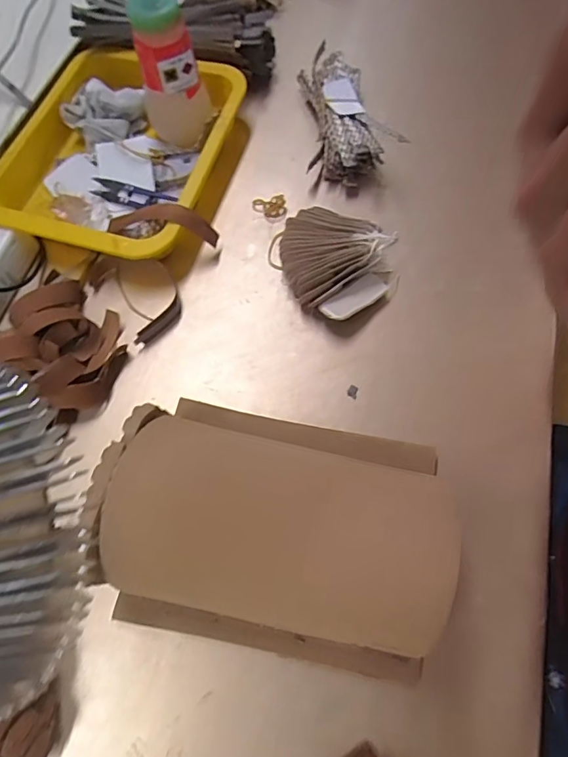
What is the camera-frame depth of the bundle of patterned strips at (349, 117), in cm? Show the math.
Edge pixels: (298, 72), (368, 175)
True span across the view: about 13.1 cm
Span in the image = sqrt((368 - 298)^2 + (175 - 72)^2) = 125 px
Focal length: about 480 px
Distance from the camera = focal length * true span / span in the image = 480 * 13.1 / 125 = 50.3 cm
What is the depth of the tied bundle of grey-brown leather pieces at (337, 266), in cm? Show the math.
Edge pixels: (279, 241), (395, 241)
True span across the view: about 10.6 cm
Span in the image = 395 - 279 = 116 px
Distance from the camera = focal length * true span / span in the image = 480 * 10.6 / 116 = 43.9 cm
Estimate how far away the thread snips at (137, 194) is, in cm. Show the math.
Edge pixels: (93, 180), (178, 200)
True span across the view: about 8.8 cm
Span in the image = sqrt((178 - 93)^2 + (200 - 180)^2) = 87 px
Distance from the camera = focal length * true span / span in the image = 480 * 8.8 / 87 = 48.6 cm
